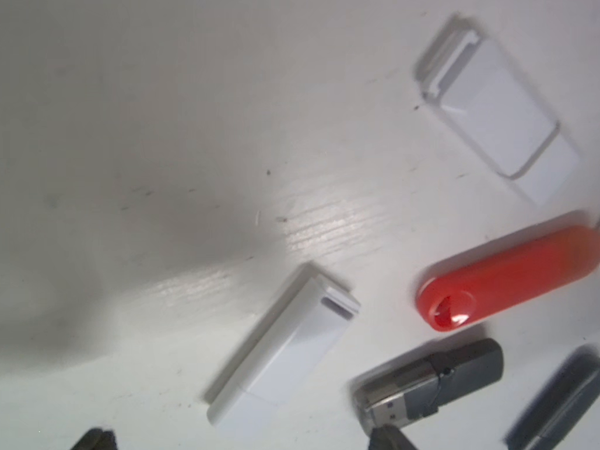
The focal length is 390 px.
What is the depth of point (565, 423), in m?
0.164
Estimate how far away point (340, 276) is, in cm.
11.9
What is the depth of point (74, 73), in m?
0.083
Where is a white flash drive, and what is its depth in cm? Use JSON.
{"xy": [301, 336], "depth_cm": 11.5}
